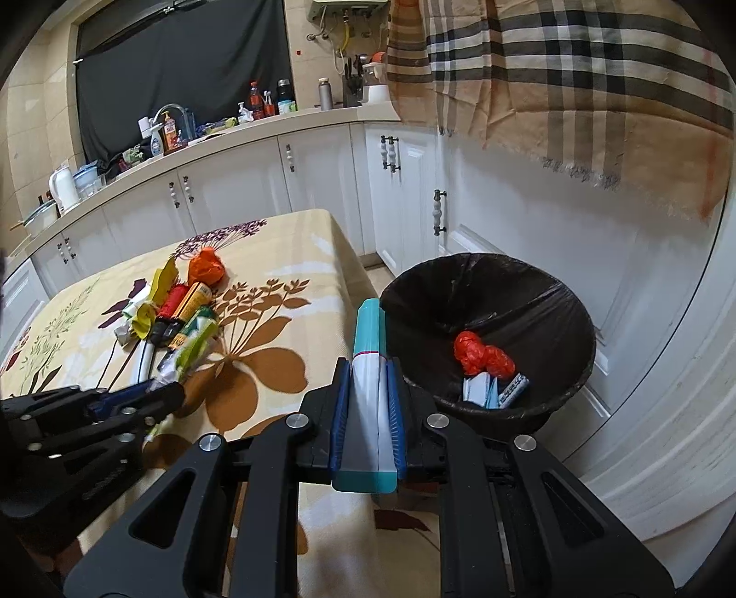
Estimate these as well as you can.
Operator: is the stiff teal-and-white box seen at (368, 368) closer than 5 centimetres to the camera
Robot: no
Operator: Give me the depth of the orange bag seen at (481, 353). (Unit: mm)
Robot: 368 millimetres
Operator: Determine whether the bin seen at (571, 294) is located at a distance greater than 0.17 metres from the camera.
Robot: yes
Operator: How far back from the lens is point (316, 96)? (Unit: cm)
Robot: 129.6 centimetres
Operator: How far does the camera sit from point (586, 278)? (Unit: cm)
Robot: 31.1 centimetres
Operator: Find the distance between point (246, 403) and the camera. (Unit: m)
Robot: 0.159 metres
